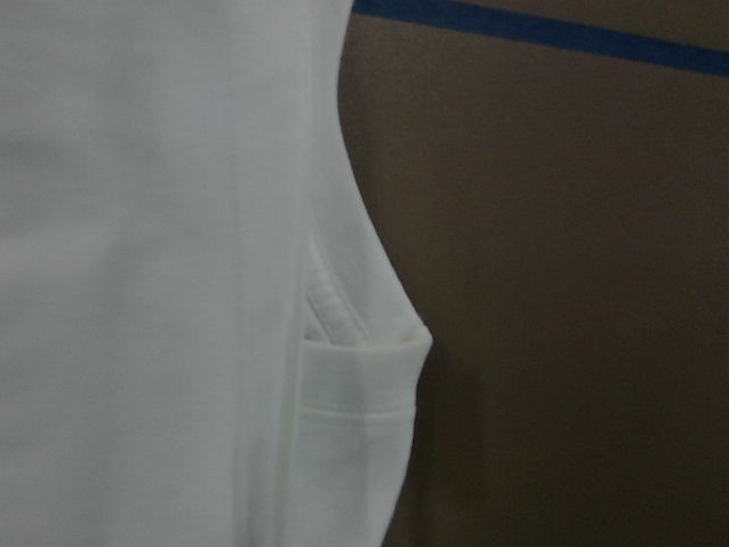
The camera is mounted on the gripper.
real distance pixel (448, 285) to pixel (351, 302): 33 mm.
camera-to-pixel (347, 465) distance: 157 mm.
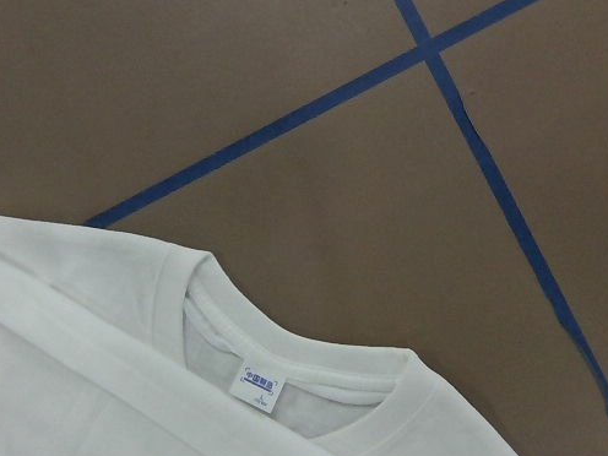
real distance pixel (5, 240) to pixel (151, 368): 129 mm.
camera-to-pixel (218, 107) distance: 371 mm.
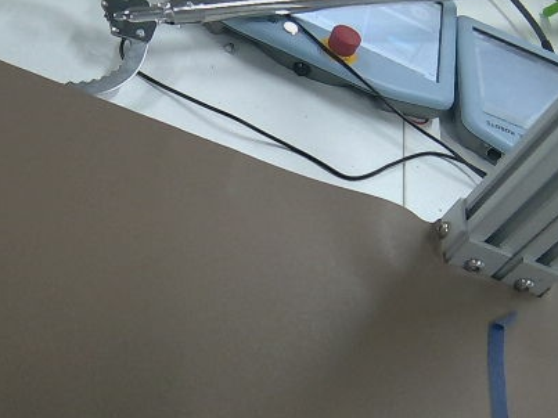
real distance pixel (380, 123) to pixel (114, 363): 430 mm.
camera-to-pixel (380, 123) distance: 627 mm.
